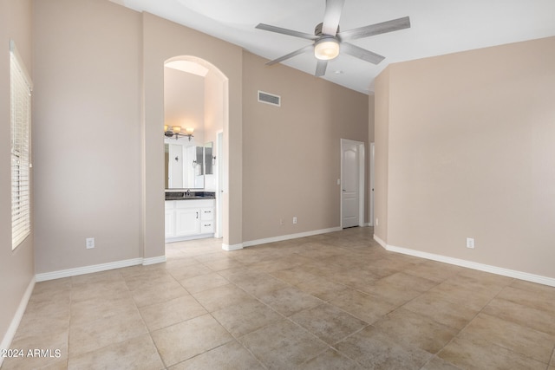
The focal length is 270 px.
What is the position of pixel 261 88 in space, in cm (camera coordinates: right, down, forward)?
(-29, -172, 475)

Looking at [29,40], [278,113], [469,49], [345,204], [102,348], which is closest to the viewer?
[102,348]

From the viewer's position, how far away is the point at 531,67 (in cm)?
327

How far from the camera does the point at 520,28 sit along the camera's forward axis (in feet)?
10.3

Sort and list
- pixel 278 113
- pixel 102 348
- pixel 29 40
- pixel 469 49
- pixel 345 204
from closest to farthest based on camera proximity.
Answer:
1. pixel 102 348
2. pixel 29 40
3. pixel 469 49
4. pixel 278 113
5. pixel 345 204

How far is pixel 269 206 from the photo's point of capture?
16.1 feet

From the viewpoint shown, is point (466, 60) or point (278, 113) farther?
point (278, 113)

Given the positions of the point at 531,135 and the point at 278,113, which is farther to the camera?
the point at 278,113

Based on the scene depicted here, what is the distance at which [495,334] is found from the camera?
205 centimetres

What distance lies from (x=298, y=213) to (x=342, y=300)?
2797 mm

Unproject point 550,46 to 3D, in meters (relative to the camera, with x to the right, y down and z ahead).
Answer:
(3.25, -1.65, 3.17)

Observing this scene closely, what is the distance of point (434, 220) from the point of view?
398cm

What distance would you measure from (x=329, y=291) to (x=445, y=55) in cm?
371

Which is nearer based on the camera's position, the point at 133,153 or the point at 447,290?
the point at 447,290

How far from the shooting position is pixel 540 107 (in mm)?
3199

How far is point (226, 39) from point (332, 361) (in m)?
4.28

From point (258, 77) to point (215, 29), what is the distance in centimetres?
113

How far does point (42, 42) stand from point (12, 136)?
1.49m

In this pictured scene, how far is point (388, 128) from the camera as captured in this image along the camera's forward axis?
4.50 metres

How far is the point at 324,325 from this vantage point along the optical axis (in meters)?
2.15

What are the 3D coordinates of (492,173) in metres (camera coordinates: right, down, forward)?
(2.82, -0.15, 3.50)

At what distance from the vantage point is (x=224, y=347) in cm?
186

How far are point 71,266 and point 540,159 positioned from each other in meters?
5.73
